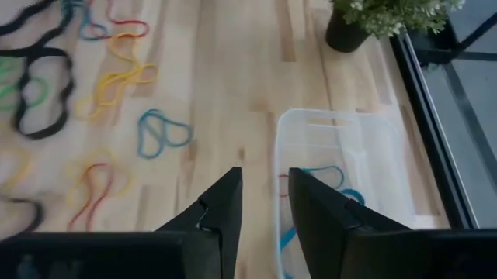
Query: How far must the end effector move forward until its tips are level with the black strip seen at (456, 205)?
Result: 0.181 m
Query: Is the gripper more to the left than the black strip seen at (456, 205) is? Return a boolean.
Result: true
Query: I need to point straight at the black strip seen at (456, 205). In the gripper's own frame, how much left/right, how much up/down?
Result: right by 0.264 m and down by 0.143 m
